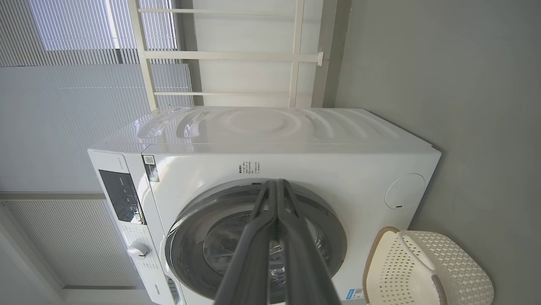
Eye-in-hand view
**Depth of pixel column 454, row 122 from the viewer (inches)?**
I'd estimate 17.1 in.

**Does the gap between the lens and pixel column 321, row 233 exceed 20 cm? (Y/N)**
Y

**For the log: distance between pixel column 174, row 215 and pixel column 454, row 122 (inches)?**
roughly 25.8 in

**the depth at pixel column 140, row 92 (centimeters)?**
About 105.3 cm.

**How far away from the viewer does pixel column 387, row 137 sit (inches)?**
Estimated at 18.7 in.

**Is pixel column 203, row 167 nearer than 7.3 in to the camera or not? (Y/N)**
N

